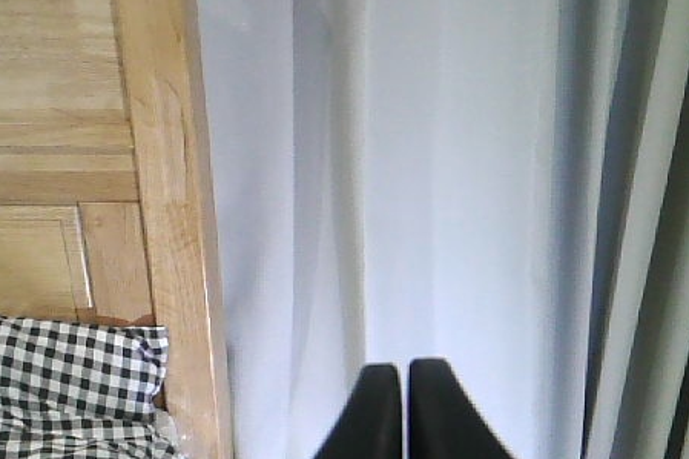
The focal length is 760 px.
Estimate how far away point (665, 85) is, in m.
0.95
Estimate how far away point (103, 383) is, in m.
0.81
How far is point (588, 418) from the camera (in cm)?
111.7
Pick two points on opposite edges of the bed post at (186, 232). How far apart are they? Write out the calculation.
Physical size ≈ 7.2 cm
Edges: (146, 237), (215, 230)
Apparent size = sqrt((215 - 146)^2 + (237 - 230)^2) = 69 px
